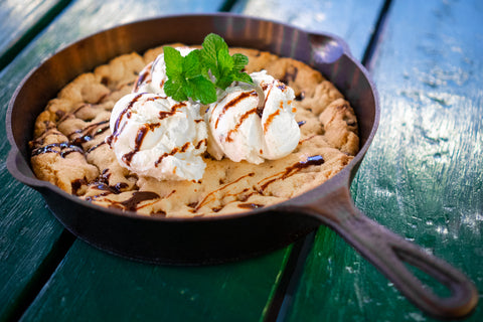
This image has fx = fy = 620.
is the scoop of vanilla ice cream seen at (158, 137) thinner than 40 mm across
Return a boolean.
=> false
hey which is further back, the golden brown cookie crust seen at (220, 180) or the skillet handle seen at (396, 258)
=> the golden brown cookie crust
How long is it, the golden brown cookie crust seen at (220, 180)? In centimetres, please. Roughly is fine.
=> about 23 cm
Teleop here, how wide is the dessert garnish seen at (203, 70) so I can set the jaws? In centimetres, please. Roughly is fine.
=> about 6 cm
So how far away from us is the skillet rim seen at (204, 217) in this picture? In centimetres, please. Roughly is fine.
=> about 36 cm
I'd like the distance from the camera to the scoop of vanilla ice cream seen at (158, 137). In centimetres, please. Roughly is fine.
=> about 43 cm
